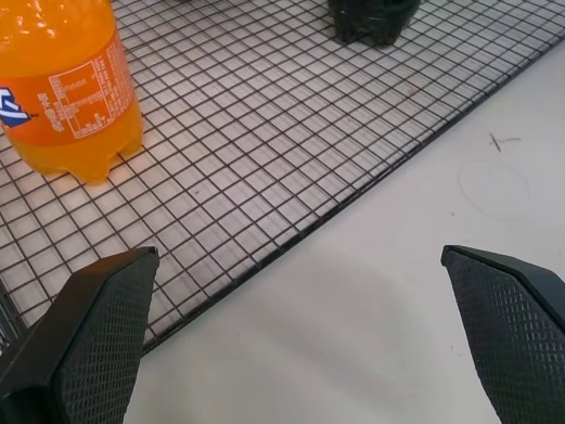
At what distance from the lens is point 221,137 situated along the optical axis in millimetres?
240

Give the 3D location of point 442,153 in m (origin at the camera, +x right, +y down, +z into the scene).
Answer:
(0.086, -0.031, 0.234)

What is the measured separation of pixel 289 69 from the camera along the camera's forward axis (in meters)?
0.276

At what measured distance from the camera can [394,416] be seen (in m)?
0.152

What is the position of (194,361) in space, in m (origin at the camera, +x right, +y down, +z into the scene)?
(-0.034, 0.058, 0.164)

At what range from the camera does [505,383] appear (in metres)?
0.080

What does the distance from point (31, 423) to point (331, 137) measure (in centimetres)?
20.7

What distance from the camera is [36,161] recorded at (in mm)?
199

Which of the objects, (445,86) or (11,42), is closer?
(11,42)

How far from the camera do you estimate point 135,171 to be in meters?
0.223

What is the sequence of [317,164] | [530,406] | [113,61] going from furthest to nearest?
[317,164] → [113,61] → [530,406]

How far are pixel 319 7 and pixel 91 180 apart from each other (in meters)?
0.217

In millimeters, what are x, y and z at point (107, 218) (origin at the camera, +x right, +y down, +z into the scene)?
(-86, 3, 206)

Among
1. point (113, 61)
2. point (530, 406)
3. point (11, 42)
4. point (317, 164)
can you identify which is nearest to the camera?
point (530, 406)

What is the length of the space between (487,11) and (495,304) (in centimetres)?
31.2

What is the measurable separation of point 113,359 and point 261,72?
23.2 cm

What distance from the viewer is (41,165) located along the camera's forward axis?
0.201 metres

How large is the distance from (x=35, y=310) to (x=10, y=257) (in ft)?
0.111

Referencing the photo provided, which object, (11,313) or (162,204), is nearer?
(11,313)

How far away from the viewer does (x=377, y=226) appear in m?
0.205

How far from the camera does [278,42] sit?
0.965 ft

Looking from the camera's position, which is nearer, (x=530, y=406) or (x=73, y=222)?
(x=530, y=406)

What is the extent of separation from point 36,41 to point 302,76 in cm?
15.9
